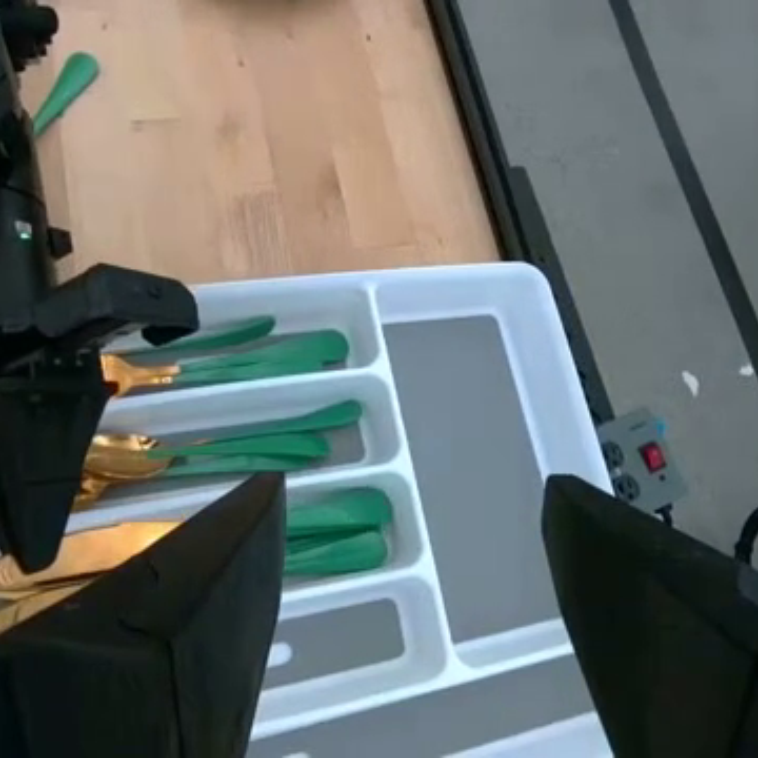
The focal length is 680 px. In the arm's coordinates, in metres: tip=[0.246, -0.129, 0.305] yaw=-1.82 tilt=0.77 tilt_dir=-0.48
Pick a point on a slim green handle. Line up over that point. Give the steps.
Slim green handle: pixel (342, 413)
Spot straight below the gripper: (252, 614)
Gap right in the image: about 0.047 m
Gap up in the image: about 0.119 m
Image right, in the arm's axes = (cos(yaw), sin(yaw)) = (cos(-1.82), sin(-1.82)) = (-0.247, -0.969)
Image up, in the arm's axes = (-sin(yaw), cos(yaw)) = (0.969, -0.247)
Move = gap right * image right + gap up * image up = 0.047 * (-0.247, -0.969) + 0.119 * (0.969, -0.247) = (0.104, -0.075) m
New position = tip + move = (0.246, -0.129) + (0.104, -0.075) = (0.350, -0.204) m
Length of the move = sqrt(0.104^2 + (-0.075)^2) = 0.128 m
Already lined up (within 0.02 m)? 0.128 >= 0.02, so no
